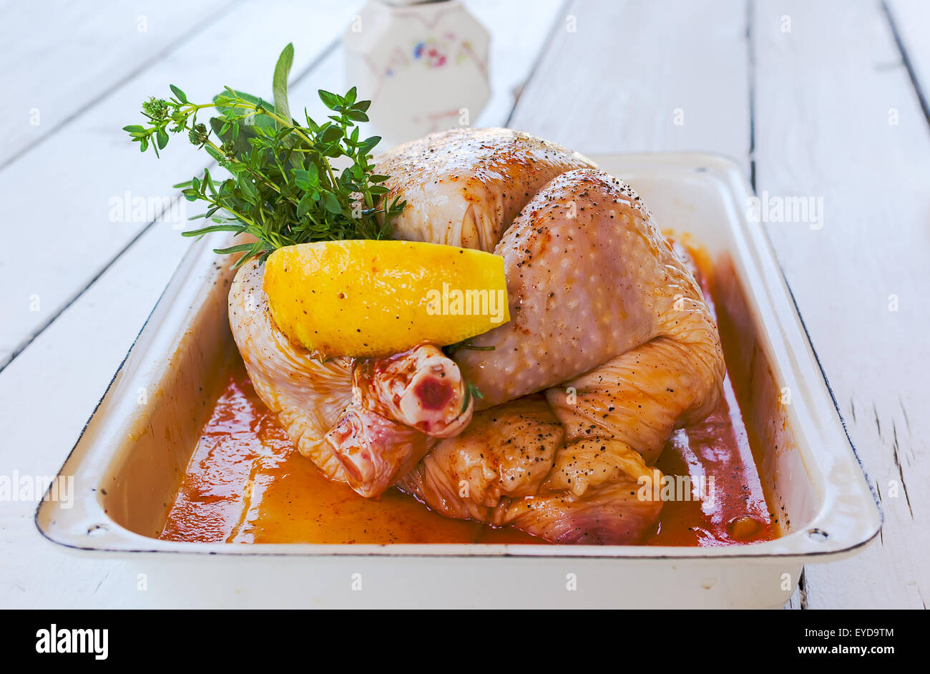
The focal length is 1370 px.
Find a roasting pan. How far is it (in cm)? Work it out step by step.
Position in the image: (478, 577)
Opposite edges: (42, 505), (836, 420)
Size in pixels = √((836 - 42)² + (505 - 420)²) = 799 px
Physical size ≈ 23.2 cm
Distance = focal length · physical size / size in pixels = 1370 · 23.2 / 799 = 39.8 cm
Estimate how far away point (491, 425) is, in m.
0.425
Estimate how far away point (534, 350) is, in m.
0.414
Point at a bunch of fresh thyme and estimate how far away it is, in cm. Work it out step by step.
Position in the image: (277, 167)
Opposite edges: (129, 126), (400, 209)
Size in pixels = √((400 - 129)² + (209 - 126)²) = 283 px
Physical size ≈ 8.8 cm
Distance = focal length · physical size / size in pixels = 1370 · 8.8 / 283 = 42.6 cm
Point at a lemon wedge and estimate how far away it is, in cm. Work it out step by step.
Position in the image: (382, 295)
Opposite edges: (267, 294), (505, 294)
Size in pixels = 505 - 267 = 238 px
Physical size ≈ 7.0 cm
Distance = focal length · physical size / size in pixels = 1370 · 7.0 / 238 = 40.3 cm
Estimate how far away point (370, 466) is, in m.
0.410
